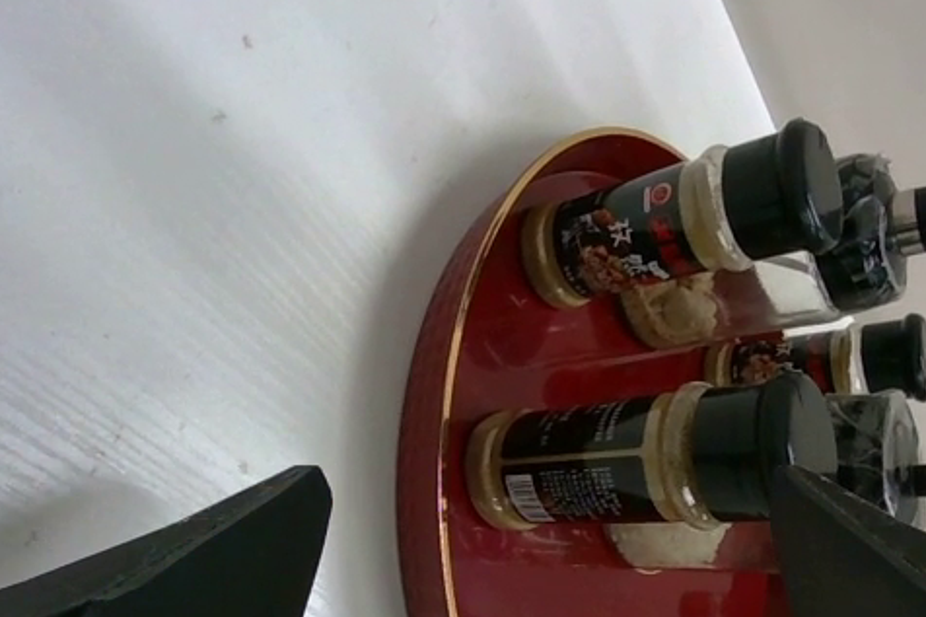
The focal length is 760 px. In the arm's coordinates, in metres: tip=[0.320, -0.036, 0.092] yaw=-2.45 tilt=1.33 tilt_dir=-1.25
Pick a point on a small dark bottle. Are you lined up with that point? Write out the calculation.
Small dark bottle: pixel (884, 470)
Going straight down, the gripper lands at: (293, 507)
Gap right in the picture ≈ 0.142 m
Gap up in the picture ≈ 0.018 m
Picture right, in the arm's axes = (cos(yaw), sin(yaw)) = (cos(-2.45), sin(-2.45)) = (-0.770, -0.638)
Picture up, in the arm's axes = (-sin(yaw), cos(yaw)) = (0.638, -0.770)
Move = gap right × picture right + gap up × picture up = 0.142 × (-0.770, -0.638) + 0.018 × (0.638, -0.770) = (-0.098, -0.104) m
New position = tip + move = (0.320, -0.036) + (-0.098, -0.104) = (0.222, -0.140) m
Length of the move = √((-0.098)² + (-0.104)²) = 0.143 m
Lined up (within 0.02 m)? 0.143 ≥ 0.02, so no
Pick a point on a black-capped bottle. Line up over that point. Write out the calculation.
Black-capped bottle: pixel (880, 357)
Going straight down, the gripper lands at: (293, 507)
Gap right in the picture ≈ 0.229 m
Gap up in the picture ≈ 0.082 m
Picture right, in the arm's axes = (cos(yaw), sin(yaw)) = (cos(-2.45), sin(-2.45)) = (-0.770, -0.638)
Picture up, in the arm's axes = (-sin(yaw), cos(yaw)) = (0.638, -0.770)
Move = gap right × picture right + gap up × picture up = 0.229 × (-0.770, -0.638) + 0.082 × (0.638, -0.770) = (-0.124, -0.209) m
New position = tip + move = (0.320, -0.036) + (-0.124, -0.209) = (0.196, -0.245) m
Length of the move = √((-0.124)² + (-0.209)²) = 0.243 m
Already lined up (within 0.02 m)? 0.243 ≥ 0.02, so no
